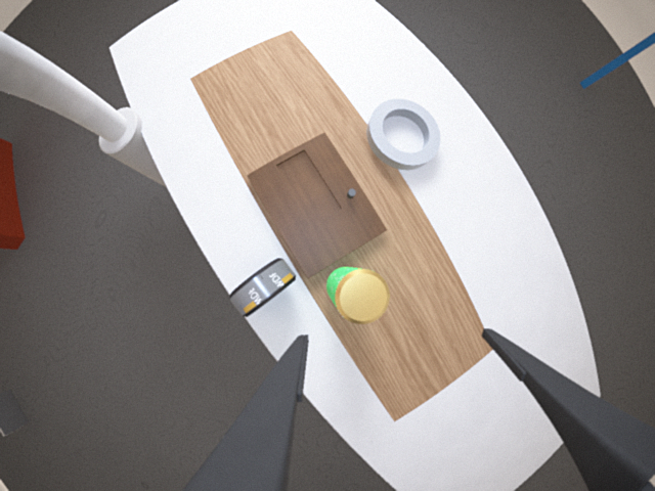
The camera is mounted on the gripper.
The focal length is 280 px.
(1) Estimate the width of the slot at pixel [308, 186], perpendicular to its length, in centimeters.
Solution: 4.6 centimeters
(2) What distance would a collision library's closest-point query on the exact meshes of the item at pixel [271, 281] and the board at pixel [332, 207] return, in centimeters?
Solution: 1.6 centimeters
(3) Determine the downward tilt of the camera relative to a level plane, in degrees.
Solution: 85°
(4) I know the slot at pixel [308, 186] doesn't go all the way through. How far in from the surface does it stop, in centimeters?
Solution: 0.5 centimeters
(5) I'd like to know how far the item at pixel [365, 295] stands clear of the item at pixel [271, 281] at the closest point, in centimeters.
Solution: 4.2 centimeters
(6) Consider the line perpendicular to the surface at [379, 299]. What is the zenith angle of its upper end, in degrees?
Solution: 0°
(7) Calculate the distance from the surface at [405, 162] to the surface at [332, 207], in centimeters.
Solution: 12.7 centimeters
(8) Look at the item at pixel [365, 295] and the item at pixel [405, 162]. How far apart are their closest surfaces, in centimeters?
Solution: 16.4 centimeters
